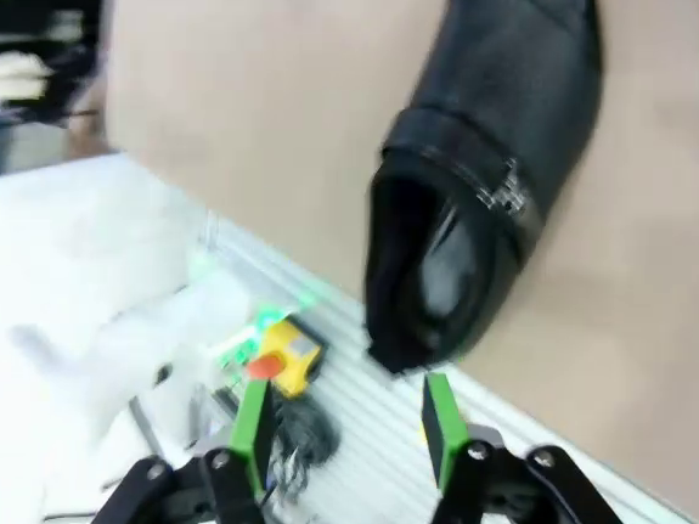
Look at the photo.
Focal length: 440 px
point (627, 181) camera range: 20.8 cm
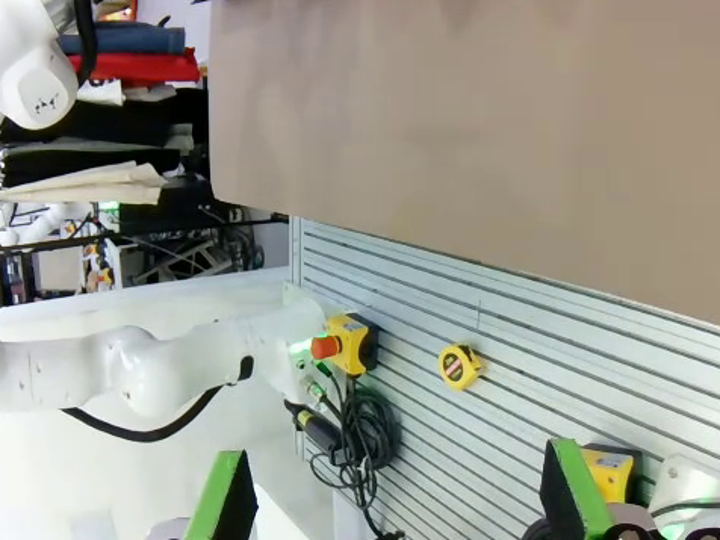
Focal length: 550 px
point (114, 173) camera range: 175.6 cm
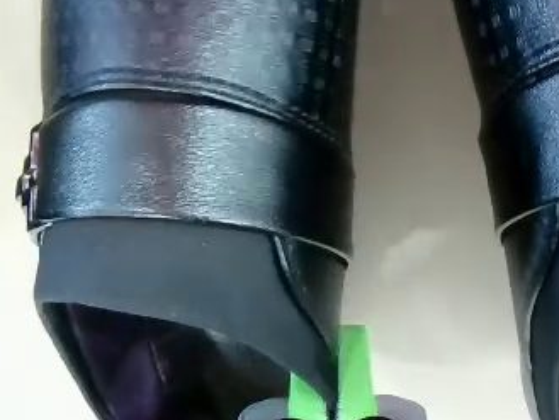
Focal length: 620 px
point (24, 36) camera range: 19.6 cm
